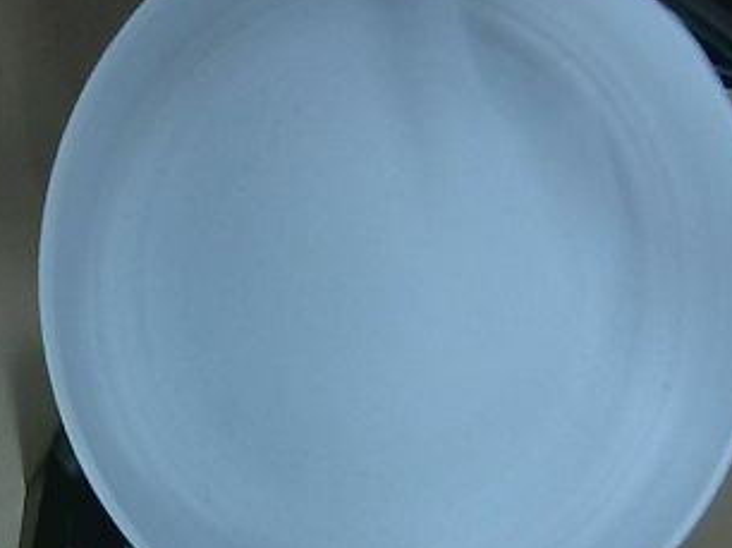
Q: Is pixel column 10, row 195 more distant from the camera than 46 cm? Write 1 for yes and 0 for no.
A: 0
Q: What's the distance to pixel column 493, row 451 from the camera position?
A: 33.1 cm.
Q: What's the distance between pixel column 493, row 451 and pixel column 137, row 542?
A: 11.9 cm.
Q: Need the closer of pixel column 137, row 542 and pixel column 434, row 144 to the camera.
A: Pixel column 137, row 542.
Q: Tell me how far into the scene pixel column 659, row 482 sits, measured from the camera.
A: 32.5 cm.
Q: What's the camera's distance to pixel column 58, row 41?
A: 30.6 cm.
Q: How far is pixel column 532, row 410 from where the picture was taken?
A: 33.6 cm.
